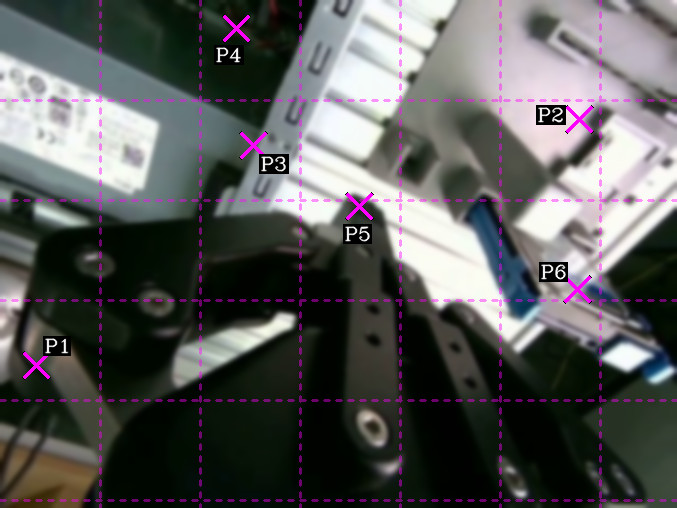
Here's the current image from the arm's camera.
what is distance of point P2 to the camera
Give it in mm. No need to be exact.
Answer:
330 mm
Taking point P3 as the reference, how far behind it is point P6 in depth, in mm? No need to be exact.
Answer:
75 mm
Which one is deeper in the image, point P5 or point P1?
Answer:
Point P5
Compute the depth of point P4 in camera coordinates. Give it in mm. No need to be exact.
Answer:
281 mm
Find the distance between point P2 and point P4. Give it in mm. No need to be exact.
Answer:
269 mm
